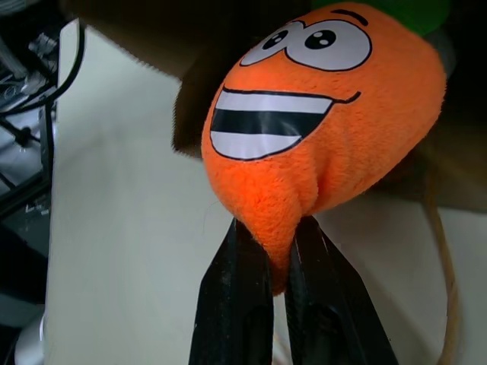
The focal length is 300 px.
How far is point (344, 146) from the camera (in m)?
0.073
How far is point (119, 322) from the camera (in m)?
0.167
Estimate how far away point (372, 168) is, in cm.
7.6
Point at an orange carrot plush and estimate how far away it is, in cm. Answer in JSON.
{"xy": [327, 104], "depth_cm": 7.3}
